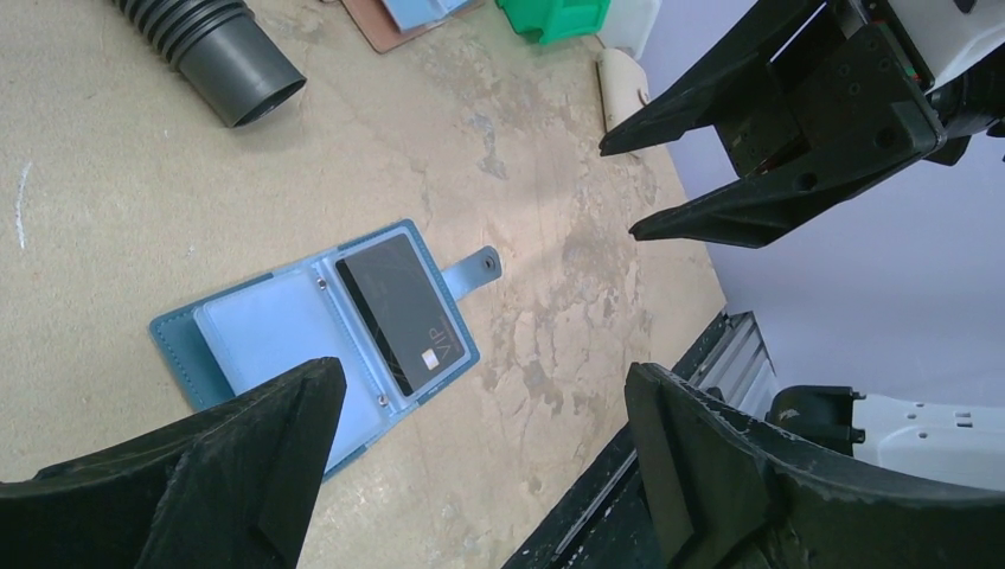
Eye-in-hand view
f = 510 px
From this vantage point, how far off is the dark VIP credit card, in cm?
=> 29.8 centimetres
